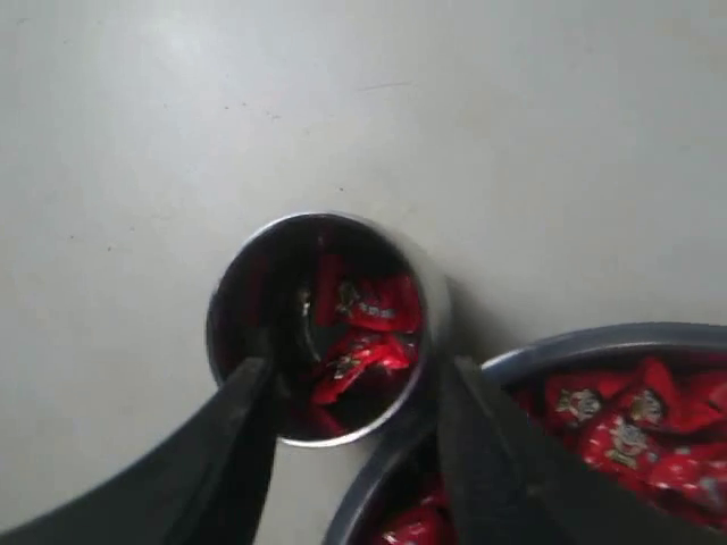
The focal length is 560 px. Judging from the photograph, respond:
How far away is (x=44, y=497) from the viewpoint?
0.26 m

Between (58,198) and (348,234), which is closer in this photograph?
(348,234)

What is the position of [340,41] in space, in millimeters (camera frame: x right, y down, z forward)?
(-9, -89, 242)

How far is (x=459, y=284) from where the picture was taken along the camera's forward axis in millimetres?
222

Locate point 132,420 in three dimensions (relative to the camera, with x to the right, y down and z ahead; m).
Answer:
(-0.102, 0.076, 0.250)

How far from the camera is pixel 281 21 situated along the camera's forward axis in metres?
0.25

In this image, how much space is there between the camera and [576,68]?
21.8 cm

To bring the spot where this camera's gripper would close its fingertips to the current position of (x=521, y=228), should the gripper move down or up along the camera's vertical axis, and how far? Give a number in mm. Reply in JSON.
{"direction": "up", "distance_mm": 40}

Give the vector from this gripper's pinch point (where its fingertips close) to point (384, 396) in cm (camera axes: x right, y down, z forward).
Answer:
(0.9, 2.0, 7.5)

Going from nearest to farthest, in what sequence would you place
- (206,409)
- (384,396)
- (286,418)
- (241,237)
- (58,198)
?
(206,409) → (286,418) → (384,396) → (241,237) → (58,198)

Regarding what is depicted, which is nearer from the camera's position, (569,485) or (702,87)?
(569,485)

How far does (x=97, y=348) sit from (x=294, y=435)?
14.5 cm

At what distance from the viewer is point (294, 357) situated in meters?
0.20

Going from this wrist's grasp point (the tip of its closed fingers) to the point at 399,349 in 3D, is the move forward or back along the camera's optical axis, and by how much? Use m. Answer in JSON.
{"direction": "forward", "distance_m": 0.077}

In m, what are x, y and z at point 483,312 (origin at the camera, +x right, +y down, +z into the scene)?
(0.048, 0.025, 0.219)

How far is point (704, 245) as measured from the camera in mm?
203

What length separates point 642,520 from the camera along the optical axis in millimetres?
63

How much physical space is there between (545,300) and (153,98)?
0.20m

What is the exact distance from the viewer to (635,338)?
0.17 metres

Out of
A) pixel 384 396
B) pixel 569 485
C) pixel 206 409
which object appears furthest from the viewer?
pixel 384 396

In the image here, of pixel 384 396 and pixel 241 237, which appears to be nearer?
pixel 384 396

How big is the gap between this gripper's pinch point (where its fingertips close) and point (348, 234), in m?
0.07

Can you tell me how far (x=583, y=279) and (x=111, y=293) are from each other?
203 millimetres

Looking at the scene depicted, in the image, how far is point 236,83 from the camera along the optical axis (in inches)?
9.92

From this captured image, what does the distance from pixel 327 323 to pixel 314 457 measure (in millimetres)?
61

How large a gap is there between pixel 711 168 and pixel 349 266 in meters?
0.14

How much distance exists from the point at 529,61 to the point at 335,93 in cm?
8.0
